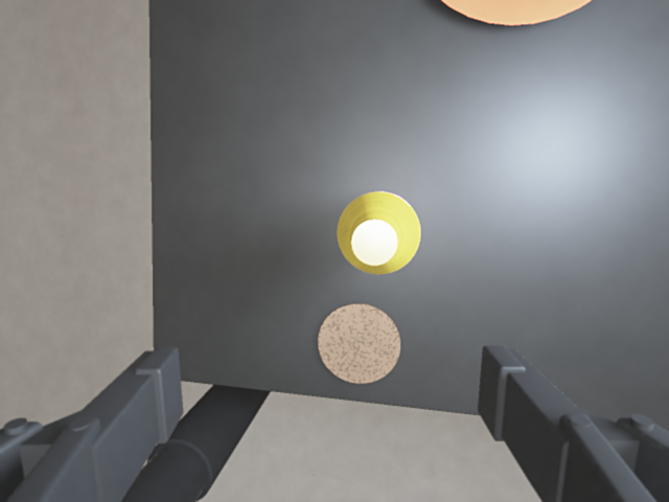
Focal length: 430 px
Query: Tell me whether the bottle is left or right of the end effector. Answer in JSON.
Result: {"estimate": "right"}
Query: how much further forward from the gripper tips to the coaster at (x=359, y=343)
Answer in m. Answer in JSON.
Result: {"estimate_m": 0.335}
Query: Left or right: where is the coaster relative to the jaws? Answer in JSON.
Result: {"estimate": "right"}
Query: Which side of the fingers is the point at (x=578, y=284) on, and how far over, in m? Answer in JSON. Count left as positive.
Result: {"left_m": -0.269}
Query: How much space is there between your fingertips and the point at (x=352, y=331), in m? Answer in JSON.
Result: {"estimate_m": 0.360}
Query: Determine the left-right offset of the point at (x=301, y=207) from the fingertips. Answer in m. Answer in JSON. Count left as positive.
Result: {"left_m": 0.033}
